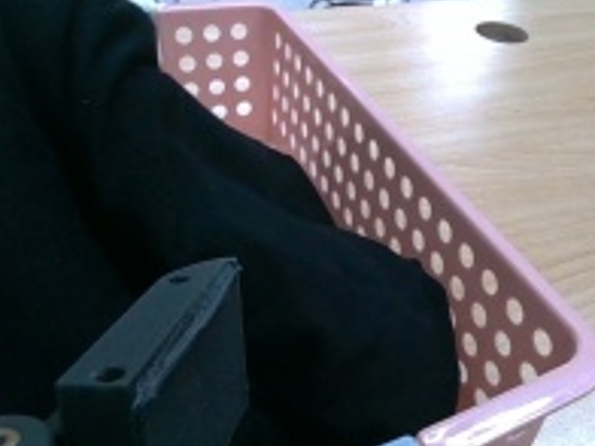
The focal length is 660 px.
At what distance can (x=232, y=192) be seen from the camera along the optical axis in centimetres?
19.8

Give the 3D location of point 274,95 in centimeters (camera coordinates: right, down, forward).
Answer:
(-1.1, -7.4, 39.3)

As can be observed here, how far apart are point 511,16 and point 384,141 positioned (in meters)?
0.409

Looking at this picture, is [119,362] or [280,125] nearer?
[119,362]

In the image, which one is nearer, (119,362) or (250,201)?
(119,362)

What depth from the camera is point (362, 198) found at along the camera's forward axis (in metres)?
0.302

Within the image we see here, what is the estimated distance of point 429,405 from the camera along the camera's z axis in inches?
8.31

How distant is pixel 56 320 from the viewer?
0.502ft

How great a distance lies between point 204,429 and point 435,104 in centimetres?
41.0

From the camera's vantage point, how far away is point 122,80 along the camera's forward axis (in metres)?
0.176

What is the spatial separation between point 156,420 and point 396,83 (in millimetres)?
446

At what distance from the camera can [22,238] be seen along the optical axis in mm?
151

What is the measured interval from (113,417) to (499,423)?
117 millimetres

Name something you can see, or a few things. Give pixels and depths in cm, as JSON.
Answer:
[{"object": "basket", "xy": [402, 183], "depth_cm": 26.5}, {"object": "black cloth", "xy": [37, 201], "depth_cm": 15.6}]

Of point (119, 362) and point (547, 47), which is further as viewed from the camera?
point (547, 47)

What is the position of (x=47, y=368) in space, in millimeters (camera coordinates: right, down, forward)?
(-54, 33, 154)

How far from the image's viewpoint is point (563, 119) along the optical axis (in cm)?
45.2

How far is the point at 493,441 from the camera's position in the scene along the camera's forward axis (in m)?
0.155
